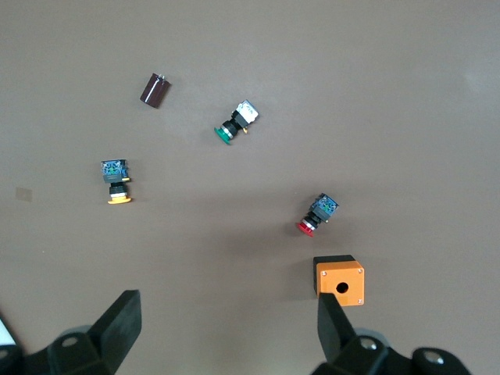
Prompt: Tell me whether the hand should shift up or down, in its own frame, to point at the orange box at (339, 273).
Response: down

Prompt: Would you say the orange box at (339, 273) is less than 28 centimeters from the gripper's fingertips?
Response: no

